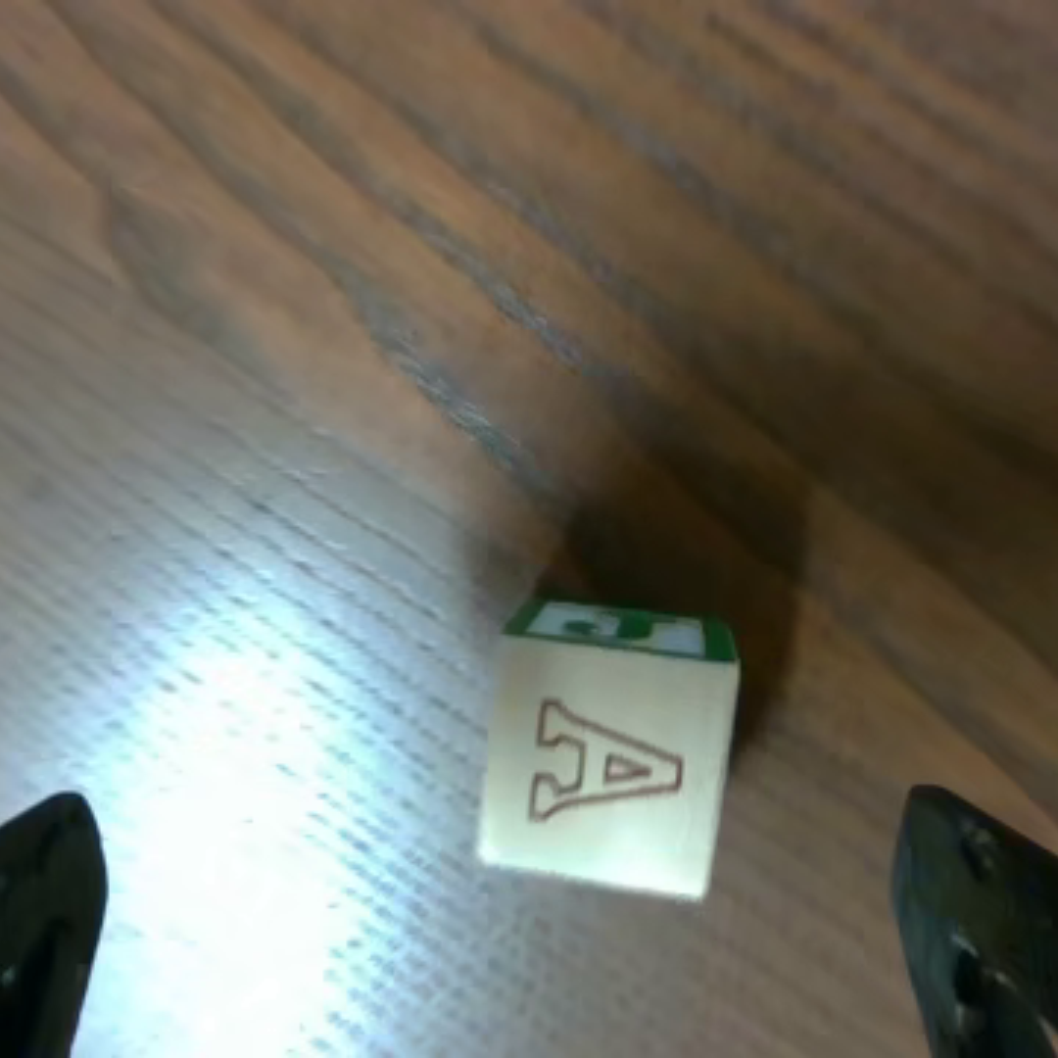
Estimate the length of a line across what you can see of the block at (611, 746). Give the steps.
Real span ~ 3.0 cm
Opposite edges: (488, 729), (727, 762)
Span in the image = sqrt((727 - 488)**2 + (762 - 729)**2) = 241 px
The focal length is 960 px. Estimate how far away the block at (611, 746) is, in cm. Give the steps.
Depth = focal length * real span / span in the image = 960 * 3.0 / 241 = 12.0 cm
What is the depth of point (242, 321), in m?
0.150
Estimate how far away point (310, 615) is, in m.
0.153
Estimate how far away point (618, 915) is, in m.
0.149
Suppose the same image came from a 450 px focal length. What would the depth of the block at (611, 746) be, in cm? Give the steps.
Depth = focal length * real span / span in the image = 450 * 3.0 / 241 = 5.6 cm
